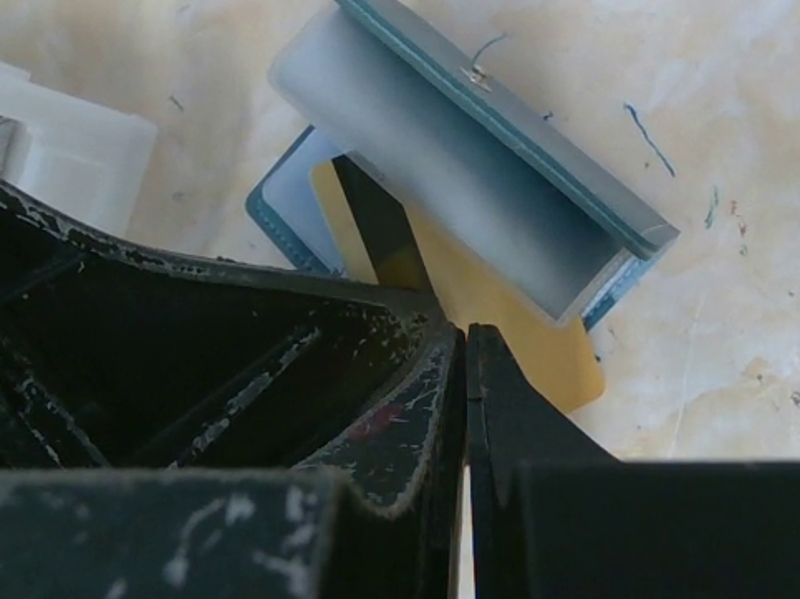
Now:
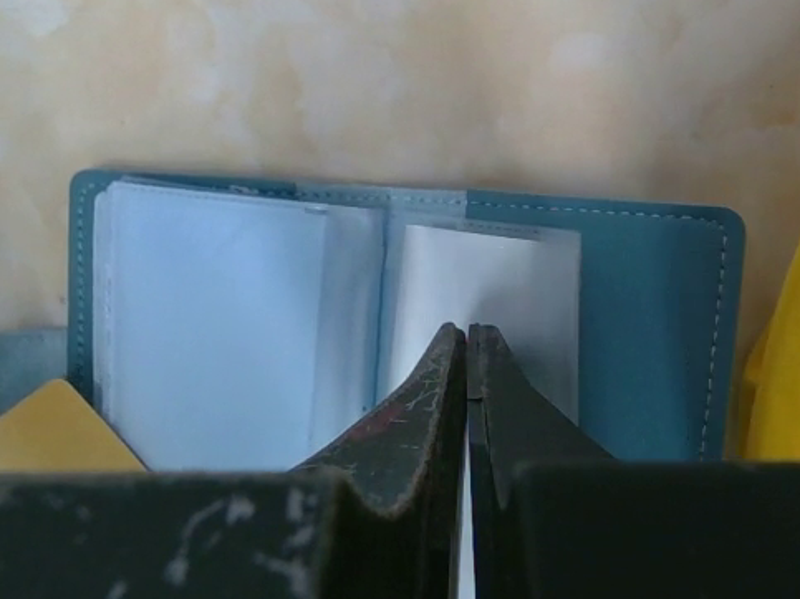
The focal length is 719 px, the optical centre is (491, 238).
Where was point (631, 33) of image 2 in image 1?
out of view
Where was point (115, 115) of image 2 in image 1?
out of view
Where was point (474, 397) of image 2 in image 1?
on the gripper
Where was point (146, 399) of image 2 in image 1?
hidden
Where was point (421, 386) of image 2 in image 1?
on the gripper
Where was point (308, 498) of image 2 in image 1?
on the gripper
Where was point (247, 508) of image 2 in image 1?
on the gripper
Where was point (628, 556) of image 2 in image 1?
on the gripper
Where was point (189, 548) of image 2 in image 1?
on the gripper
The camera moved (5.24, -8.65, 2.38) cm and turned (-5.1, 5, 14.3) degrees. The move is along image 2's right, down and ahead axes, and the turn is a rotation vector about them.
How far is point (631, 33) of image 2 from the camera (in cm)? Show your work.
In image 1: out of view, so can't triangulate
Depth by eye ~ 16.0 cm
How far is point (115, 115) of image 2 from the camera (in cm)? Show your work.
In image 1: out of view, so can't triangulate
Depth by eye ~ 17.9 cm
